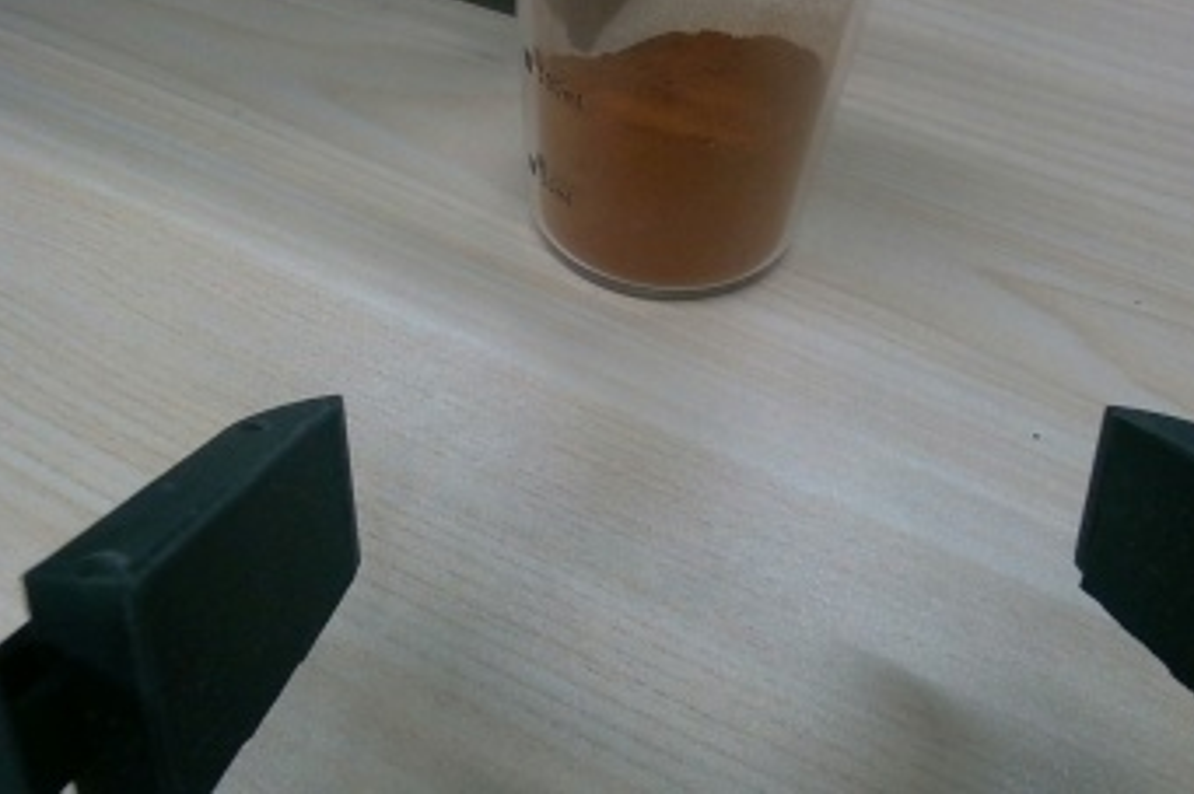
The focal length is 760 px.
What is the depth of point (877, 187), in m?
0.24
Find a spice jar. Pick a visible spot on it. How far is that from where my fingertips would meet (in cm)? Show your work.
Where the fingertips would meet: pixel (703, 418), depth ≈ 11.2 cm
Spice jar: pixel (684, 120), depth ≈ 16.2 cm
Forward = object depth - fingertip depth = 16.2 - 11.2 = 5.0 cm
Right of the fingertips ≈ 0.0 cm
Down from the fingertips ≈ -6.1 cm
Distance = sqrt(forward^2 + right^2 + down^2) = sqrt(5.0^2 + 0.0^2 + (-6.1)^2) = 7.9 cm
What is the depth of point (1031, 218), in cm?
23.2
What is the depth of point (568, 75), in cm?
16.5
